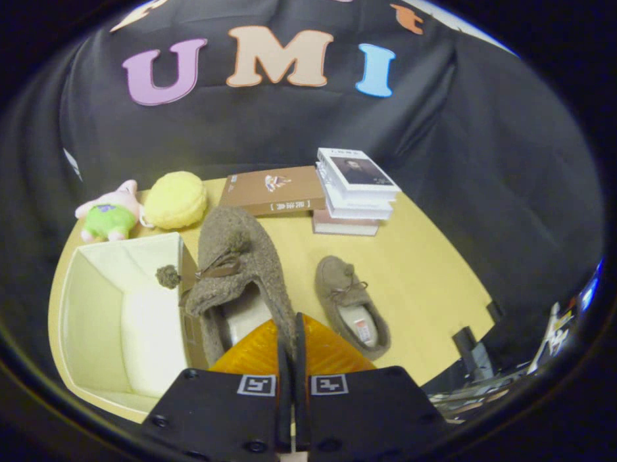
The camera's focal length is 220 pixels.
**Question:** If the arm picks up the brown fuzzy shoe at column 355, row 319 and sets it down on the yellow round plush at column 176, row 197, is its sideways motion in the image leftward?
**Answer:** yes

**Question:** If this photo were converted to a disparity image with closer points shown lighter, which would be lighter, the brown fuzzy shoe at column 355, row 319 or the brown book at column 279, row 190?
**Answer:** the brown fuzzy shoe

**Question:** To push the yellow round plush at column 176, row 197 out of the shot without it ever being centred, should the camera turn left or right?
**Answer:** right

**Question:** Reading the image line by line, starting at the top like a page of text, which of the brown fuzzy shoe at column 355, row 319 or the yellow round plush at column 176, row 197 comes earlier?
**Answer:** the yellow round plush

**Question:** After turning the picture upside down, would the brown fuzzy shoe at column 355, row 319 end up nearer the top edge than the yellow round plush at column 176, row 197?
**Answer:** yes

